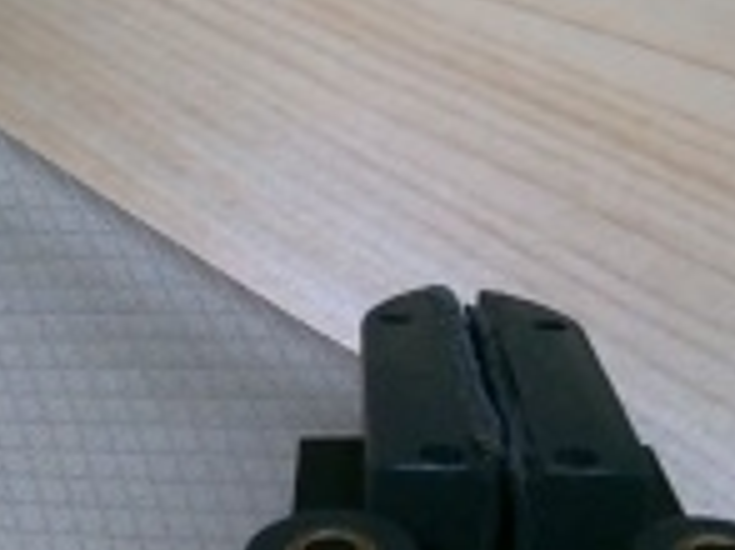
The spot at 662,287 sits 5.3 inches from the camera.
Between the spot at 502,47 and the spot at 172,422, the one lying at greater depth is the spot at 502,47.
Measured point to point, the spot at 702,182 and the spot at 662,287 are 0.7 inches apart.
Depth comparison of the spot at 227,537 and the spot at 352,187: the farther is the spot at 352,187.
Relative to the camera, the spot at 467,462 sits at a depth of 2.8 inches.
The range from the camera to the spot at 702,182 is 5.6 inches.
